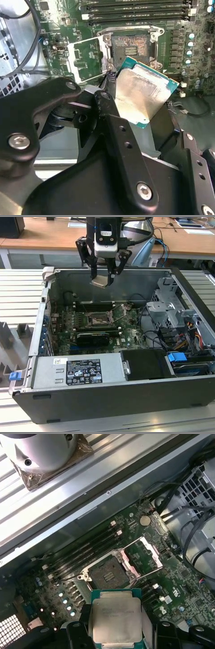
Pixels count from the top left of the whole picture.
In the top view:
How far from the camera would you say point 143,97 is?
144 millimetres

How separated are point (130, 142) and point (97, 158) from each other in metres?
0.02

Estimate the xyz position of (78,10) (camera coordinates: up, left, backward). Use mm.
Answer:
(140, 42, -279)

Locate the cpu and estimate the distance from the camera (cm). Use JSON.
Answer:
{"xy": [145, 93], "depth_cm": 14.2}

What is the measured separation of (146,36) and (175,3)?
0.06 metres

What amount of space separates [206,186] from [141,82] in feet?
0.27

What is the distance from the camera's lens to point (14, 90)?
34.7 centimetres

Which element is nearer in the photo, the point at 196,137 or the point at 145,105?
the point at 145,105

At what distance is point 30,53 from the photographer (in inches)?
10.81

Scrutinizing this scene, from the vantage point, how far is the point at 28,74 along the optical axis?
35.9 cm

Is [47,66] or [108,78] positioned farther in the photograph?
[47,66]

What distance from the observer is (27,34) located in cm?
32.1

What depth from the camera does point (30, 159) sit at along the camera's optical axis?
6.1 centimetres

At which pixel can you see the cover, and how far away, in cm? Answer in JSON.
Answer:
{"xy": [83, 59], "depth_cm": 32.1}

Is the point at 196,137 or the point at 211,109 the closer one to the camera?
the point at 196,137

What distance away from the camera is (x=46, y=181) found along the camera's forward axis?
2.41 inches

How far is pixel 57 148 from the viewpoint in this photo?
26.6 centimetres

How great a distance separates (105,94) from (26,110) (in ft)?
0.17

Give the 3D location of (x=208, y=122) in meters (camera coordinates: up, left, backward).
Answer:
(-0.023, -0.157, -0.282)
